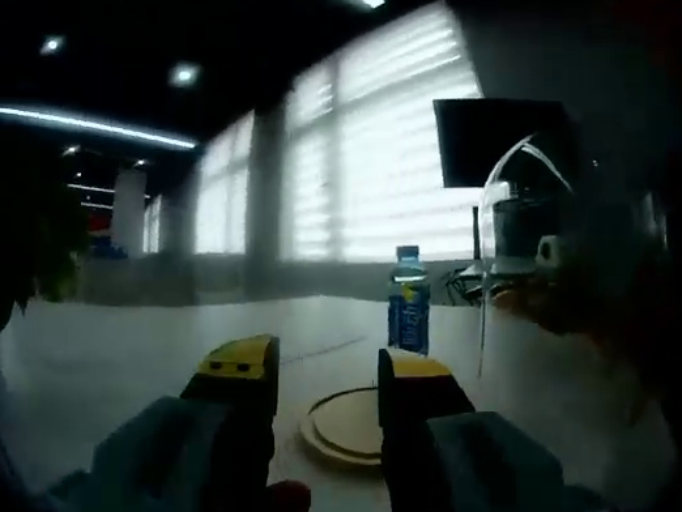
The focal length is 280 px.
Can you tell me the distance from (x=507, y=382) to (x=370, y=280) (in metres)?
1.459

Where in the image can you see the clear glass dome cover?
(538, 247)

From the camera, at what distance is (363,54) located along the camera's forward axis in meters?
1.797

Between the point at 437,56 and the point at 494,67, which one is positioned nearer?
the point at 494,67

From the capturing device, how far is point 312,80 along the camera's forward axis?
7.194ft

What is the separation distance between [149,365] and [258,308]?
63.1cm

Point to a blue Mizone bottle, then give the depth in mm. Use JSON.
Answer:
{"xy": [408, 302], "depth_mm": 434}

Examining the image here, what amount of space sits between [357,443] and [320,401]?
3.89 inches

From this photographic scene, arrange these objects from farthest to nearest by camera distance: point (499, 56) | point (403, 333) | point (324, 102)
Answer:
1. point (324, 102)
2. point (499, 56)
3. point (403, 333)

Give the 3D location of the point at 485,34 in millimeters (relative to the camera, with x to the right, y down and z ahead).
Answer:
(933, -1347, 1128)

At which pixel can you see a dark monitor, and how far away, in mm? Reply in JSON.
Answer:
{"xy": [489, 140], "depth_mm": 883}

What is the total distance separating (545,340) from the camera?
0.424 m

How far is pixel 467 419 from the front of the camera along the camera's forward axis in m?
0.061

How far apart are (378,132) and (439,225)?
2.565 ft

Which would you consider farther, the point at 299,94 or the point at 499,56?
the point at 299,94

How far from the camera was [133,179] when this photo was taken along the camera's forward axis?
3.969 metres

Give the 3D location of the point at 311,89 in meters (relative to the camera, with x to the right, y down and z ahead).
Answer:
(-0.271, -1.525, 2.201)

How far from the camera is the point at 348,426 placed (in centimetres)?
24.7

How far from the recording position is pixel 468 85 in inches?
50.41

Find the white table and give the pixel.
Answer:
[110, 365]

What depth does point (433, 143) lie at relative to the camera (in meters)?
1.468
